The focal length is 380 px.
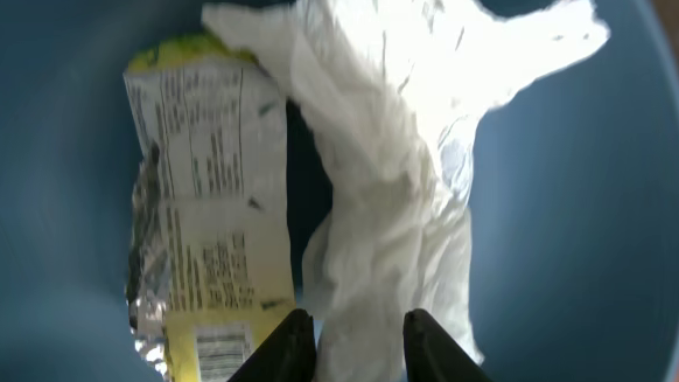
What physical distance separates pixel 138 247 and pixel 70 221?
30mm

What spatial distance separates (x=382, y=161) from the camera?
0.104 meters

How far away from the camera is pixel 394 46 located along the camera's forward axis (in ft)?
0.333

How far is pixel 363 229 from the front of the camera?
0.103 m

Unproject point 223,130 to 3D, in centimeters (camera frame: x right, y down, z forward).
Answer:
(-2.9, -1.5, 9.5)

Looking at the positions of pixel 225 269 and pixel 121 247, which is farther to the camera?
pixel 121 247

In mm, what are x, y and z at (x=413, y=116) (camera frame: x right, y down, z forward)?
(21, -21, 105)

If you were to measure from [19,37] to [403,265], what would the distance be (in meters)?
0.116

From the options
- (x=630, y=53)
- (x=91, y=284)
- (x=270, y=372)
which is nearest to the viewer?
(x=270, y=372)

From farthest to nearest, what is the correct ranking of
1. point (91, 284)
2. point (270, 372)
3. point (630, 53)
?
point (91, 284)
point (630, 53)
point (270, 372)

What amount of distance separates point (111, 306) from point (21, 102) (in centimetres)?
6.4

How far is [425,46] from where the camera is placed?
10.2 centimetres

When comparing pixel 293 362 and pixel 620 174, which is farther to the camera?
pixel 620 174

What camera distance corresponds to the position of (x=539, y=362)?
107mm

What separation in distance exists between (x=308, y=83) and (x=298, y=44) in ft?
0.035

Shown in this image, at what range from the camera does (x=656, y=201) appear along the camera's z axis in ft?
0.299

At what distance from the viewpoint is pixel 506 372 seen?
0.113 m

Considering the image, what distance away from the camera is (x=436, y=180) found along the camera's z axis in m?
0.109

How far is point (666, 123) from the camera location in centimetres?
8.8

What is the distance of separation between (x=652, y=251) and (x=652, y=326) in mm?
18

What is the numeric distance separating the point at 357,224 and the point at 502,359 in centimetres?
6.4

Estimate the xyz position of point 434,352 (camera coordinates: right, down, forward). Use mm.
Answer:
(17, 30, 68)
